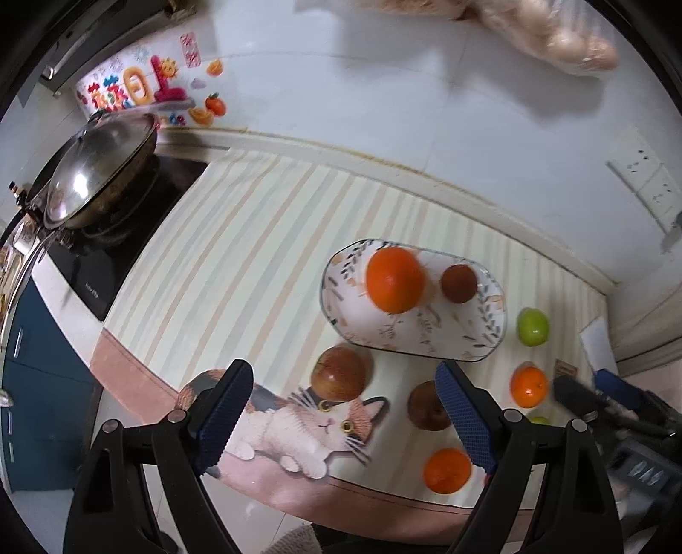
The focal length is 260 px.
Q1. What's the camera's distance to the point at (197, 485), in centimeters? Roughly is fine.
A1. 4 cm

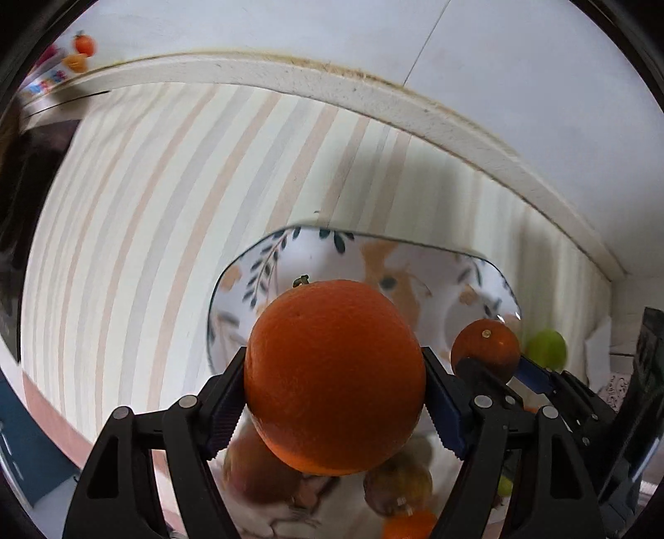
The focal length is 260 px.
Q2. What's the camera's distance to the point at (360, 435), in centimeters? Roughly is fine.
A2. 7 cm

